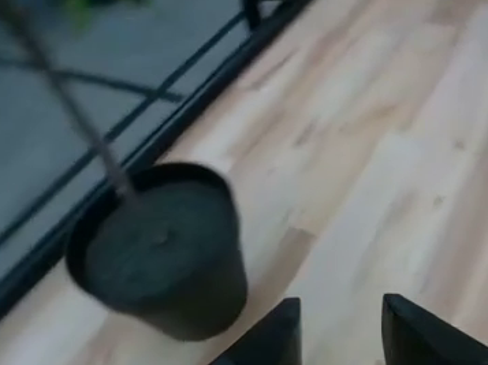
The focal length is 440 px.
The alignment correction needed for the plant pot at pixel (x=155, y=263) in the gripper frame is 108 mm to the left and 63 mm down.
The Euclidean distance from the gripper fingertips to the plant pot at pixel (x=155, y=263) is 218 mm.
